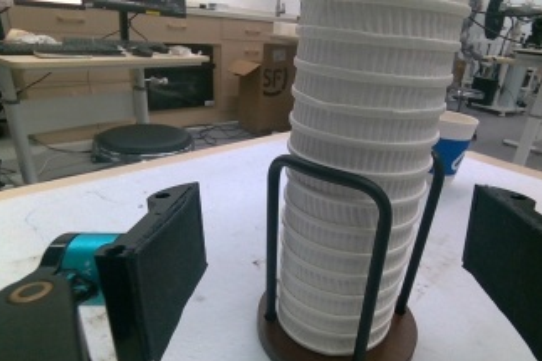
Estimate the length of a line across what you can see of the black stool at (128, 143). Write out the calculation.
Physical size ≈ 31.6 cm
Endpoints: (93, 149), (191, 135)
Size in the image = √((191 - 93)² + (149 - 135)²) = 99 px
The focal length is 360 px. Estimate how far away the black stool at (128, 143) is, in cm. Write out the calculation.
Depth = focal length × physical size / size in the image = 360 × 31.6 / 99 = 114.9 cm
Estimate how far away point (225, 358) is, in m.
0.218
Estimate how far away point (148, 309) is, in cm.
7.0
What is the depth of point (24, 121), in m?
1.621
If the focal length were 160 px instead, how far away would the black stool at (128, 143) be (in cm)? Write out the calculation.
Depth = focal length × physical size / size in the image = 160 × 31.6 / 99 = 51.1 cm
